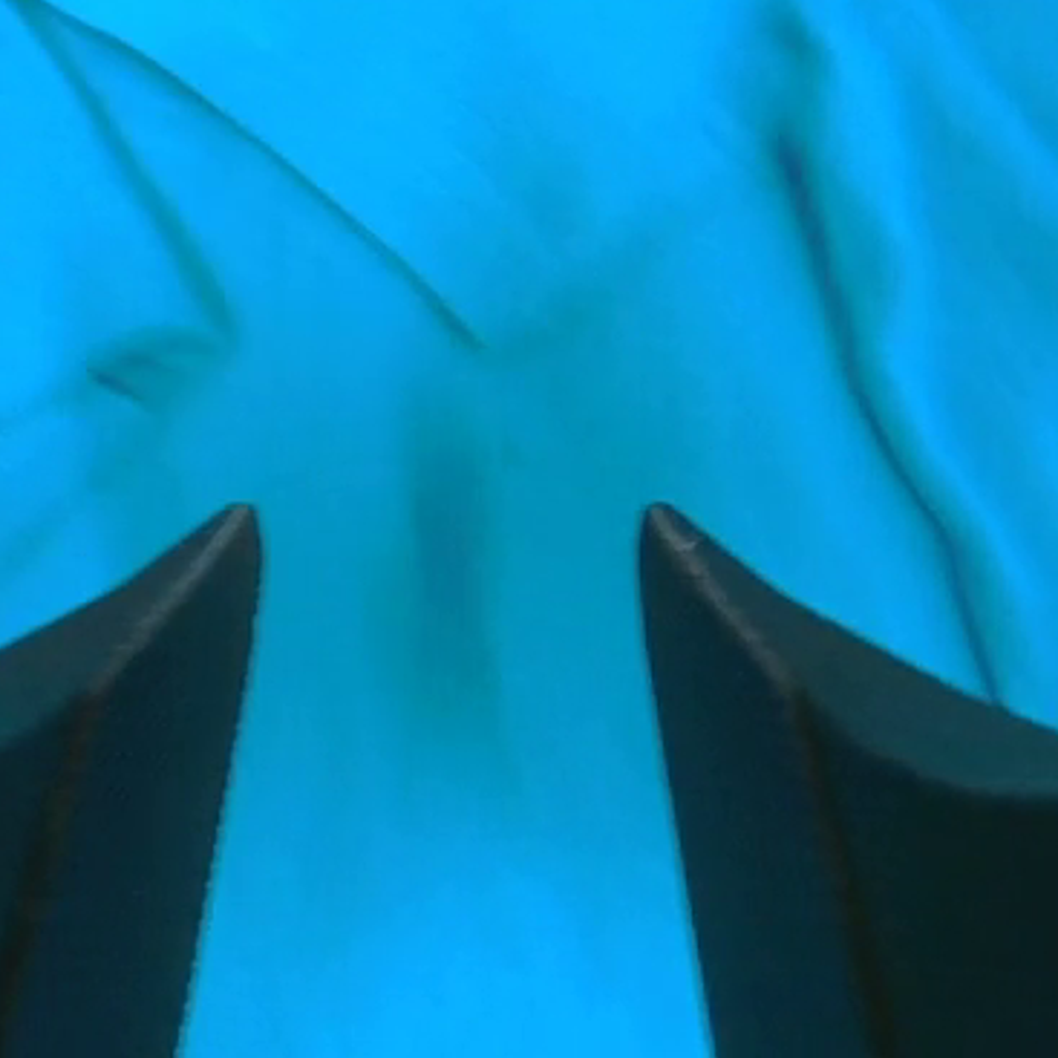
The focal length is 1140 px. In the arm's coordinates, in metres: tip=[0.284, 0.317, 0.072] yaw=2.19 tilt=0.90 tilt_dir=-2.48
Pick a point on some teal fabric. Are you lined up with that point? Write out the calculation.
Teal fabric: pixel (445, 125)
Spot straight below the gripper: (469, 499)
Gap right in the picture ≈ -0.004 m
Gap up in the picture ≈ 0.067 m
Picture right, in the arm's axes = (cos(yaw), sin(yaw)) = (cos(2.19), sin(2.19)) = (-0.580, 0.814)
Picture up, in the arm's axes = (-sin(yaw), cos(yaw)) = (-0.814, -0.580)
Move = gap right * picture right + gap up * picture up = -0.004 * (-0.580, 0.814) + 0.067 * (-0.814, -0.580) = (-0.052, -0.042) m
Goal = tip + move = (0.284, 0.317) + (-0.052, -0.042) = (0.232, 0.275) m
Distance to move = sqrt((-0.052)^2 + (-0.042)^2) = 0.067 m
Lined up (within 0.02 m)? 0.067 >= 0.02, so no
